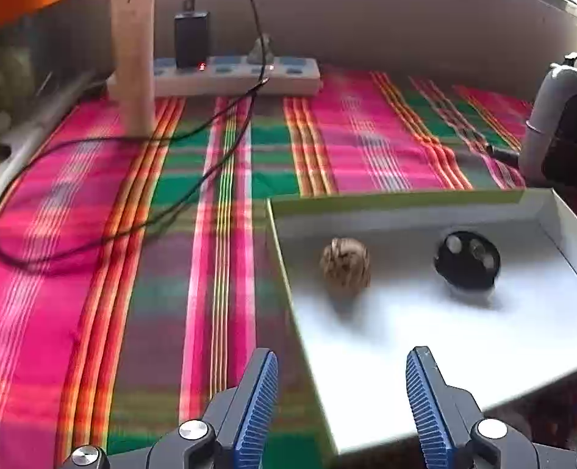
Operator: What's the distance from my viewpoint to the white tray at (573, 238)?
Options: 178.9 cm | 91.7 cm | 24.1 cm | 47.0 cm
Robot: 24.1 cm
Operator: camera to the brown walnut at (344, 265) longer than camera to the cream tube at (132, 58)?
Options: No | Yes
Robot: No
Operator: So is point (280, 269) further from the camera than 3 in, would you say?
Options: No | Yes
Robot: Yes
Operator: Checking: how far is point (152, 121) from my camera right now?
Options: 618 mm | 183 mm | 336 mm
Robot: 336 mm
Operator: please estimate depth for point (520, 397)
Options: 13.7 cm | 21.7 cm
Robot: 13.7 cm
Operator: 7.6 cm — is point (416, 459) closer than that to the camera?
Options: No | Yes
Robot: No
